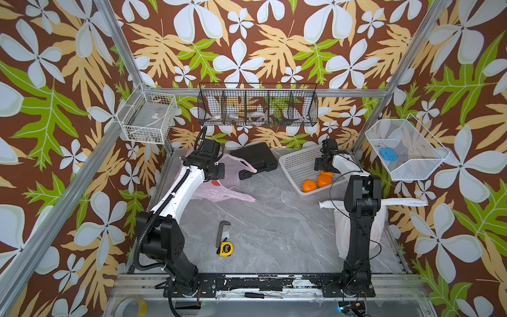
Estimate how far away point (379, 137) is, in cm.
103.6
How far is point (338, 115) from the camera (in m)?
1.08
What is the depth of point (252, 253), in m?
0.84
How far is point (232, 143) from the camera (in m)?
1.24
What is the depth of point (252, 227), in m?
0.91
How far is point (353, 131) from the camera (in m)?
1.16
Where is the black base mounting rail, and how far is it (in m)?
(331, 284), 0.747 m
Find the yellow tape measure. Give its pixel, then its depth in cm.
(226, 249), 82.3 cm
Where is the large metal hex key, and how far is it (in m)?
(222, 223), 0.915 m
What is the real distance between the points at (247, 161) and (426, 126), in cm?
73.1
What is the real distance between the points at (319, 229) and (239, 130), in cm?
69.9
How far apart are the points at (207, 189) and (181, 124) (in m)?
0.49
